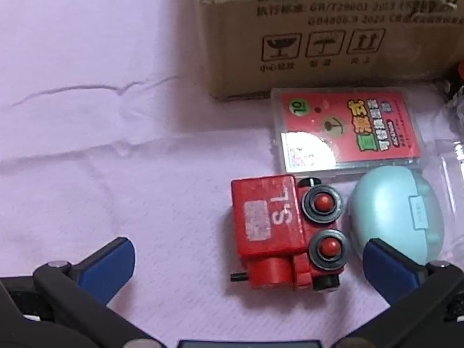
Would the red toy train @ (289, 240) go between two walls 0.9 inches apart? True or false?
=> False.
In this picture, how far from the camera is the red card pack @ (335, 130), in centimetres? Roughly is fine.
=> 20 centimetres.
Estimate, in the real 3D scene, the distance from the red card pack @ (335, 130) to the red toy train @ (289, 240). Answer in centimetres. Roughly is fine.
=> 8 centimetres.
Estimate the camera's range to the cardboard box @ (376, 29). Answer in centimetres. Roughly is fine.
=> 18 centimetres.
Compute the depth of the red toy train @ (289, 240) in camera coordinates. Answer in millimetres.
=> 148 millimetres.
